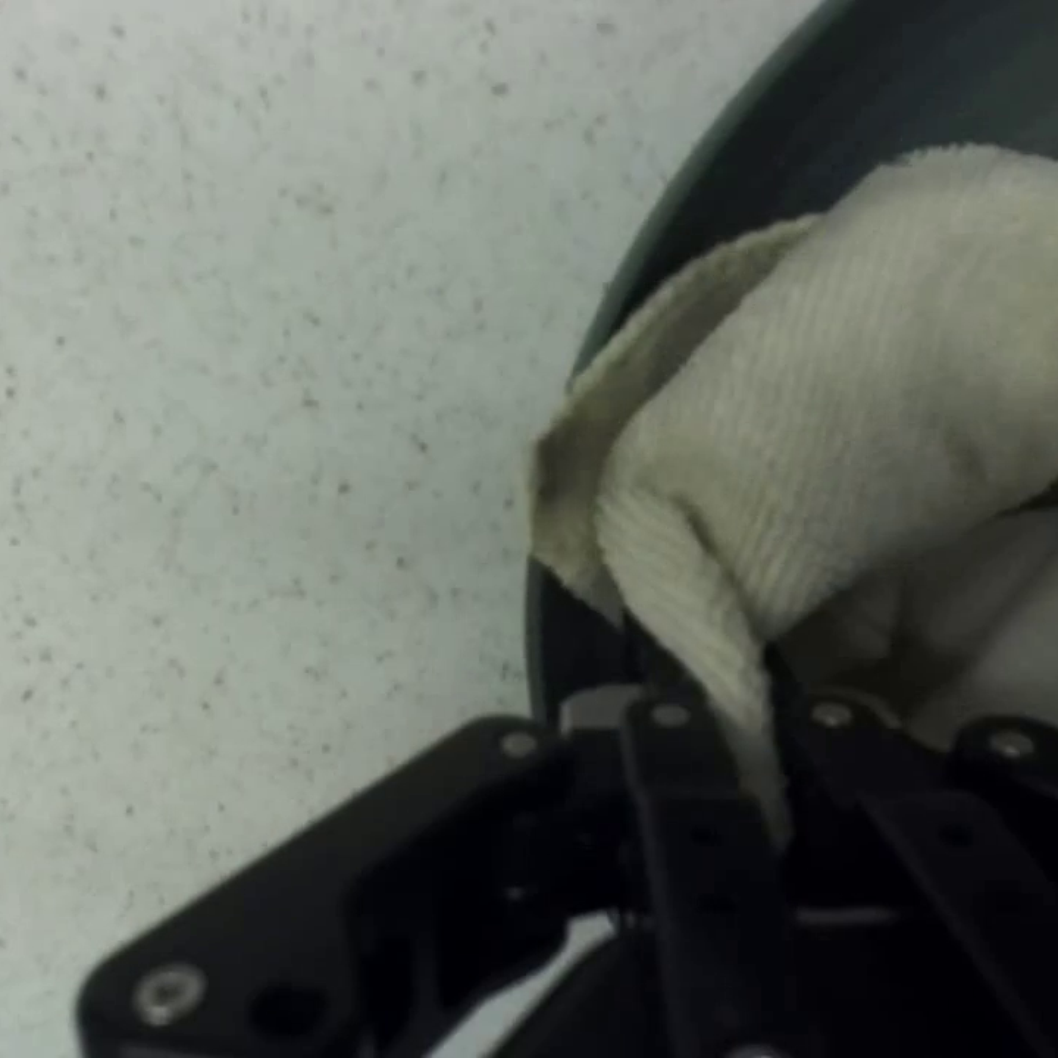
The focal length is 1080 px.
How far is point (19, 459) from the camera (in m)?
0.205
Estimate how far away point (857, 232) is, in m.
0.153
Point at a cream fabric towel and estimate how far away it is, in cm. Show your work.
Location: (880, 365)
Opposite edges: (721, 248), (1008, 507)
Size in pixels = √((1008 - 721)² + (507 - 248)²) = 387 px
Physical size ≈ 5.8 cm
Distance = focal length × physical size / size in pixels = 1080 × 5.8 / 387 = 16.2 cm
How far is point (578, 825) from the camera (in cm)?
12.2
